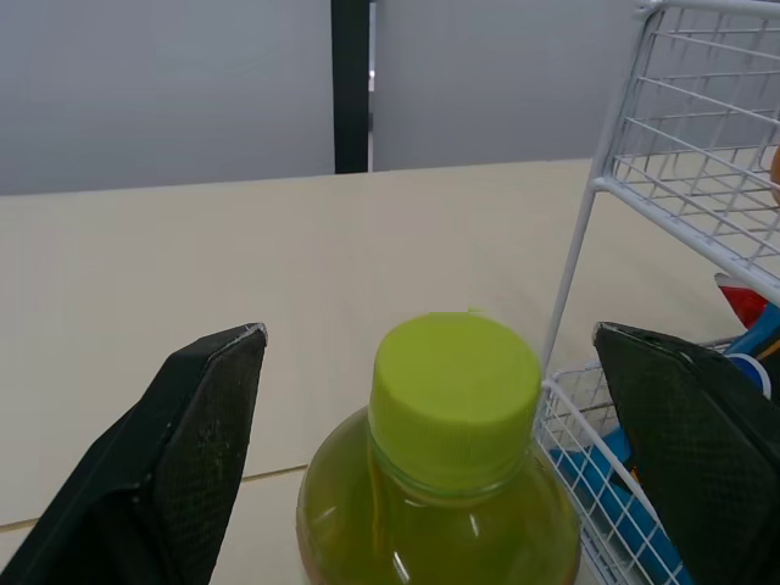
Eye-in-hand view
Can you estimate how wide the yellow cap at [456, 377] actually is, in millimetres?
25
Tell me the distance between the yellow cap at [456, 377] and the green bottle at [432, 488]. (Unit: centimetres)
1.8
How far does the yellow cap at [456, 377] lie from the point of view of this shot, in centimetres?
7.4
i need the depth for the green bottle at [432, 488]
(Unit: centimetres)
7.5
